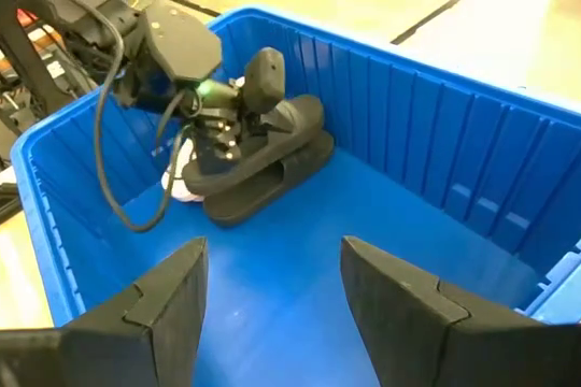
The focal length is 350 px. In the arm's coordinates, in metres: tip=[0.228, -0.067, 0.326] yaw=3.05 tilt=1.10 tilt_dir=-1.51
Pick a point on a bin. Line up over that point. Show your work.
Bin: at (455, 182)
Spot straight below the gripper: below the picture
Gap right in the picture ≈ 0.172 m
Gap up in the picture ≈ 0.234 m
Picture right, in the arm's axes = (cos(yaw), sin(yaw)) = (cos(3.05), sin(3.05)) = (-0.996, 0.091)
Picture up, in the arm's axes = (-sin(yaw), cos(yaw)) = (-0.091, -0.996)
Move = gap right × picture right + gap up × picture up = 0.172 × (-0.996, 0.091) + 0.234 × (-0.091, -0.996) = (-0.193, -0.217) m
Target = tip + move = (0.228, -0.067) + (-0.193, -0.217) = (0.035, -0.284) m
Length of the move = √((-0.193)² + (-0.217)²) = 0.290 m
Lined up to begin with (within 0.02 m)? 0.290 ≥ 0.02, so no
